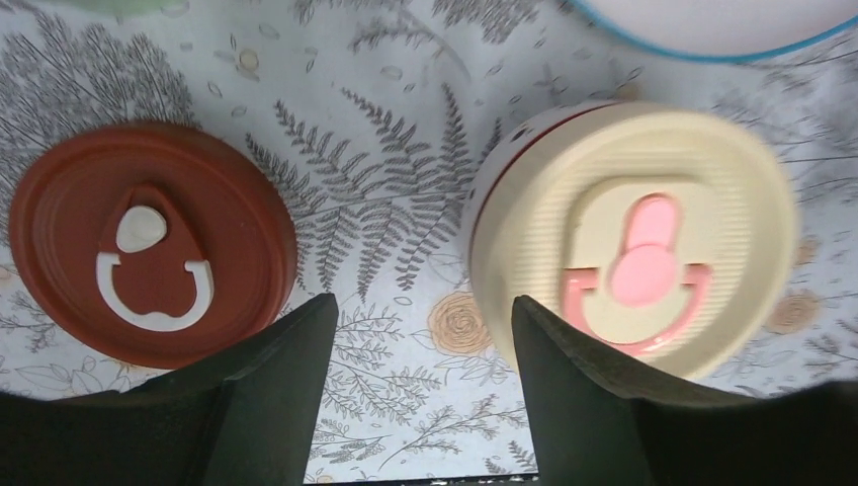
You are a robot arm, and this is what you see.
If the dark red lid @ (168, 298) were pushed sideways until it fit snugly against the cream lid @ (635, 230), which way would it travel in the photo, left or right? Right.
Is it wrong to say the cream lid @ (635, 230) isn't to the left of the dark red lid @ (168, 298)? No.
